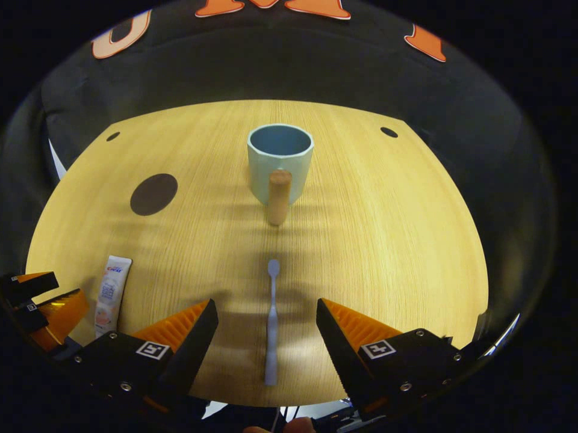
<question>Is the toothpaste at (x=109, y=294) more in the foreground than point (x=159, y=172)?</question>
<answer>Yes</answer>
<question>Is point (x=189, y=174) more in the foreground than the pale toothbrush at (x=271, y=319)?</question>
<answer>No</answer>
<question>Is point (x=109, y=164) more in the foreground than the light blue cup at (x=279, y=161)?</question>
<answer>No</answer>
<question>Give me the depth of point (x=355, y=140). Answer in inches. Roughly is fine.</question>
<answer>Roughly 15 inches</answer>
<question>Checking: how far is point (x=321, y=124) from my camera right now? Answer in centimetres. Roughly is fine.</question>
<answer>Roughly 40 centimetres</answer>
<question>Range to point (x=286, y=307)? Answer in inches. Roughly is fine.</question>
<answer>Roughly 7 inches</answer>
